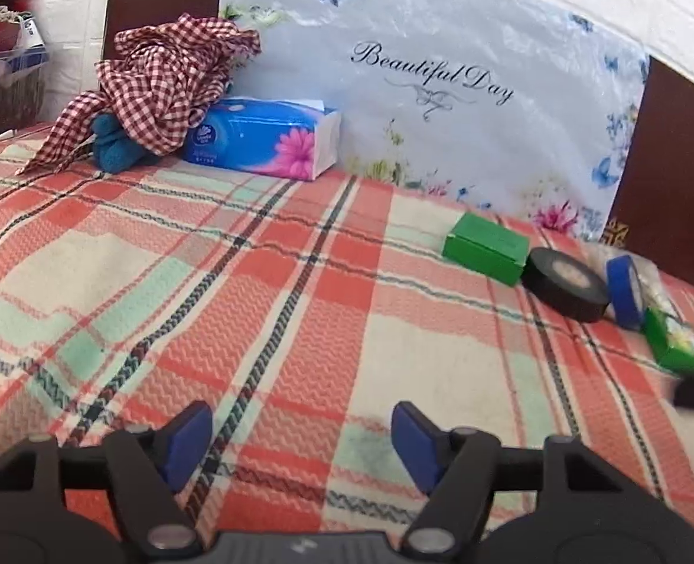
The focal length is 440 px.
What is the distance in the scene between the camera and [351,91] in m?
0.441

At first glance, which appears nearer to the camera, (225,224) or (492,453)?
(492,453)

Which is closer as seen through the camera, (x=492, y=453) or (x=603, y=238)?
(x=492, y=453)

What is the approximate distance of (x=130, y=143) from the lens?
0.333 meters

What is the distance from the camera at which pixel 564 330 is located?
272mm

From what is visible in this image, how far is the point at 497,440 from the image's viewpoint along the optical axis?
3.76 inches

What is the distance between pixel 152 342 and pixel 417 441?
12.6cm

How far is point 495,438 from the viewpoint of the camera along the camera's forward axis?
0.096 m

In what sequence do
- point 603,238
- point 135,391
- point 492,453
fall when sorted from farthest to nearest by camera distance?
1. point 603,238
2. point 135,391
3. point 492,453

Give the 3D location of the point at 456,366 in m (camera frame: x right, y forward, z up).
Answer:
(0.056, 0.214, -0.041)

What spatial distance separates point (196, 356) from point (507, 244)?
240 millimetres

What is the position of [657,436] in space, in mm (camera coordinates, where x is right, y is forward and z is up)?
(182, 197, -84)

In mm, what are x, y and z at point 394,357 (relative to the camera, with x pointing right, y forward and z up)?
(23, 211, -36)

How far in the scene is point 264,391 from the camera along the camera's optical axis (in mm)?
173

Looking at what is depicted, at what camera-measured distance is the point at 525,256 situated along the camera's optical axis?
30.7cm

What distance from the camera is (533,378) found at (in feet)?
0.718

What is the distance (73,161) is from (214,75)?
0.518ft

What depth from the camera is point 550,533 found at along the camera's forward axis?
5.5cm

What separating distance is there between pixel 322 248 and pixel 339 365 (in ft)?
0.368

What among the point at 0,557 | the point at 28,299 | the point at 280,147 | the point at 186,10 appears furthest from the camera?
the point at 186,10

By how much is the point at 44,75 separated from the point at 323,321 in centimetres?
55.2

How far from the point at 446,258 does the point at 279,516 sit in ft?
0.769

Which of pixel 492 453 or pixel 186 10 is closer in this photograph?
pixel 492 453
